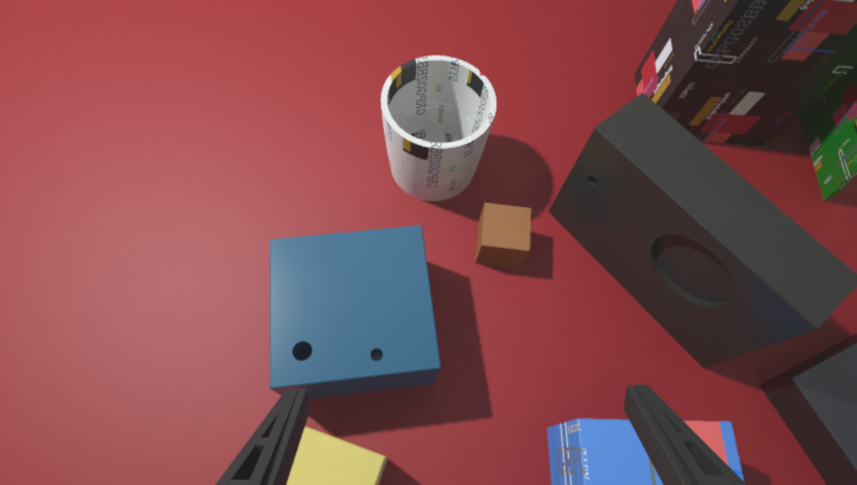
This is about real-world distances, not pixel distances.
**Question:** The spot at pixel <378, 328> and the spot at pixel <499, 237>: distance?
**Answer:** around 3.6 inches

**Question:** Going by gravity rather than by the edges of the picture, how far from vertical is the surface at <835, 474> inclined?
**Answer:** around 0°

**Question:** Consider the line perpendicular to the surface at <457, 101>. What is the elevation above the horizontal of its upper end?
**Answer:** around 3°

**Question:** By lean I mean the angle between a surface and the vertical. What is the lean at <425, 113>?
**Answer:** around 5°

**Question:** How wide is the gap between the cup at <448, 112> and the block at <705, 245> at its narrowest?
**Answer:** around 2.0 inches

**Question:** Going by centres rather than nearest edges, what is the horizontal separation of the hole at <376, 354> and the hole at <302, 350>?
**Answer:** around 1.4 inches

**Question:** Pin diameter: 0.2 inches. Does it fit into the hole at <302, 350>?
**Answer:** yes

